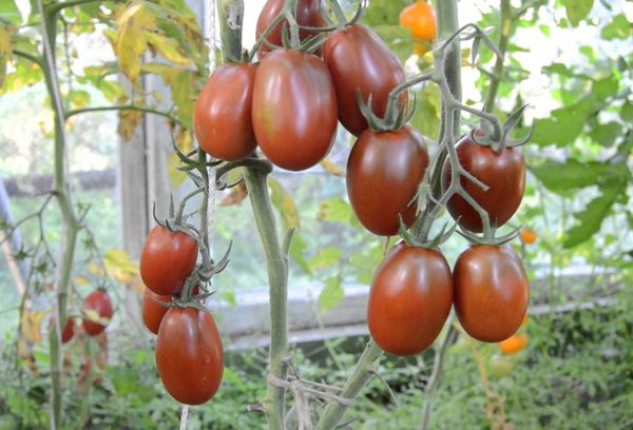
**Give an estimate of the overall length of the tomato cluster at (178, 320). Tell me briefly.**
Around 11.0 cm, longest side.

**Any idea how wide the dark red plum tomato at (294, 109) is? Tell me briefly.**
I'd say 4.5 cm.

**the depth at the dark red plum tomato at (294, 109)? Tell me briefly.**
It's 57.9 cm away.

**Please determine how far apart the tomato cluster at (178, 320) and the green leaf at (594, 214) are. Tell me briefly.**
Somewhere around 63.9 cm.

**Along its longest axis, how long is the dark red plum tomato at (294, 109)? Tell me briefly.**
About 6.5 cm, I think.

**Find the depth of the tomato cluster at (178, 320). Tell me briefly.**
Its depth is about 64.7 cm.

